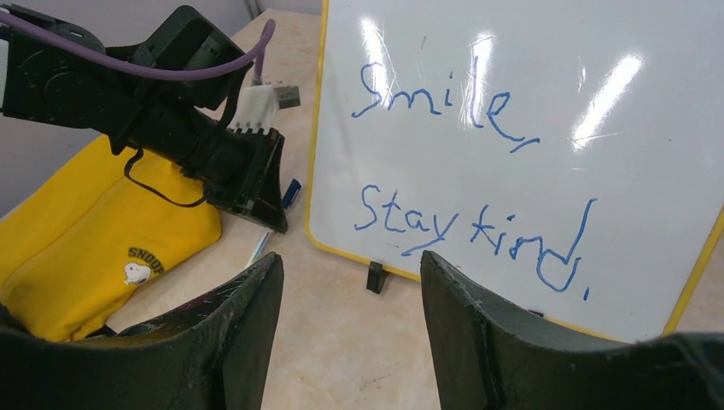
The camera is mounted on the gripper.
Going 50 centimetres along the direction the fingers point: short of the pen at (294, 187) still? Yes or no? No.
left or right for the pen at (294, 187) The answer is left.
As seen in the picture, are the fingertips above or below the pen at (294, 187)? In the picture, the fingertips are below the pen at (294, 187).
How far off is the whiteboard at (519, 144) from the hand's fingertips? I'd put it at 221 millimetres.
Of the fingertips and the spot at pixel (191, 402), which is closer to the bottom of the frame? The spot at pixel (191, 402) is closer to the bottom edge than the fingertips.
